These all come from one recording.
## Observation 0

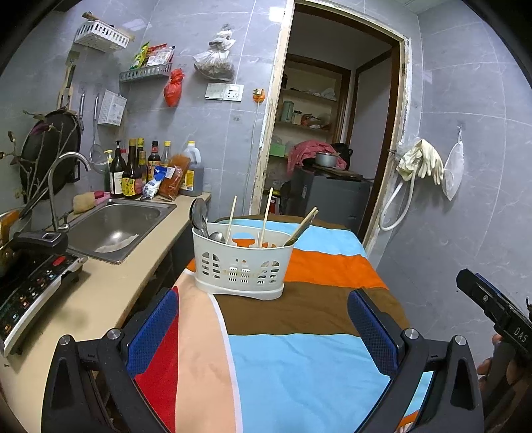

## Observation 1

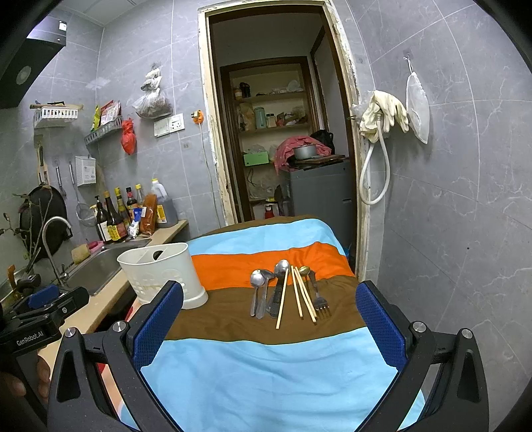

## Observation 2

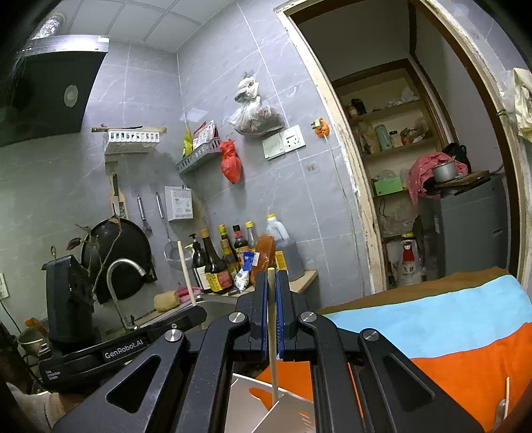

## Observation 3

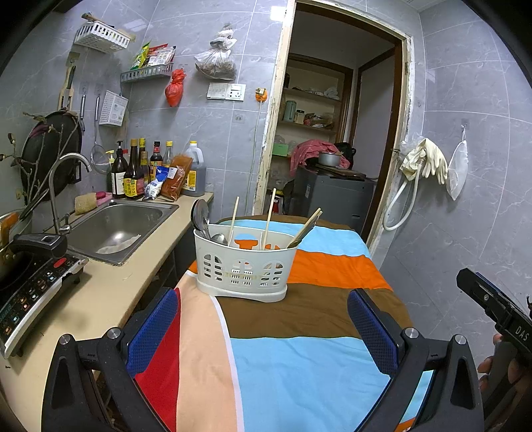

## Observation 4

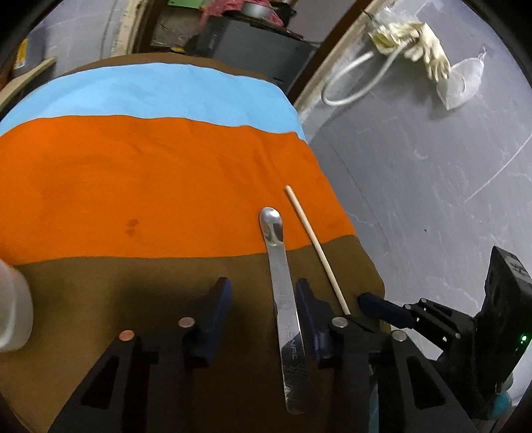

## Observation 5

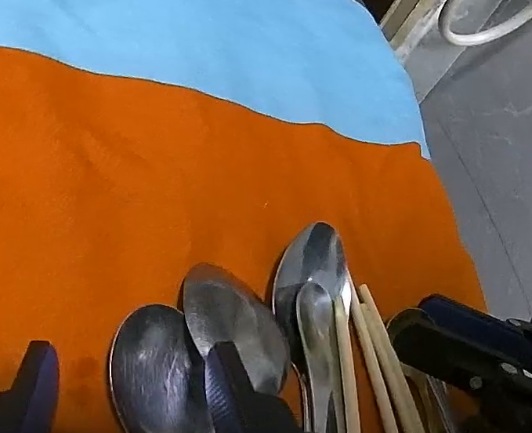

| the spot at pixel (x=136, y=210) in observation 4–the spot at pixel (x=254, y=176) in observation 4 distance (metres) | 0.113 |
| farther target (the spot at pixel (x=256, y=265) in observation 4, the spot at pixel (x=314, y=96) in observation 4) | spot at pixel (x=314, y=96) in observation 4 |
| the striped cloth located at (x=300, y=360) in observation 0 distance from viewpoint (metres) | 0.273 |
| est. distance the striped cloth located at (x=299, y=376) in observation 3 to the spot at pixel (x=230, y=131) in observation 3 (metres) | 0.945 |
